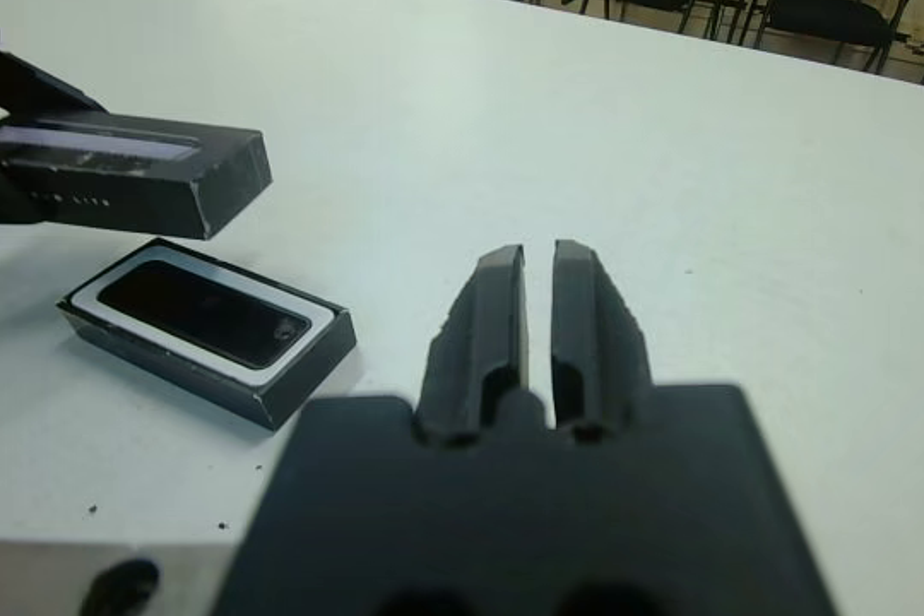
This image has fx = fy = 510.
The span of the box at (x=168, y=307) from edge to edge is 5.3 cm.
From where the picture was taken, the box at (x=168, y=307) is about 20.2 cm away.
